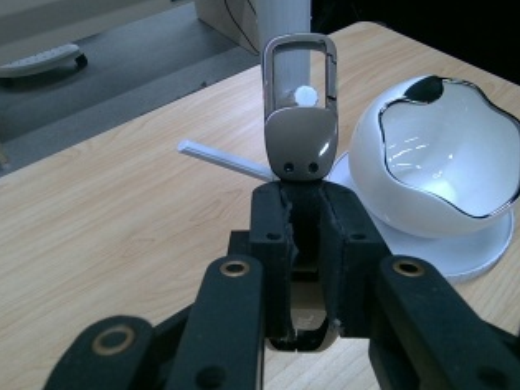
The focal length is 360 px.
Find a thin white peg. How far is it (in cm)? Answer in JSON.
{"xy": [223, 159], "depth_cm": 18.3}
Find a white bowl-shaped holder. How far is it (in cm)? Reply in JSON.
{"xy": [444, 159], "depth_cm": 33.2}
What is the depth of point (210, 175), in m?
0.384
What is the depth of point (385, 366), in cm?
7.0
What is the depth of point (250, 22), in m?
1.575
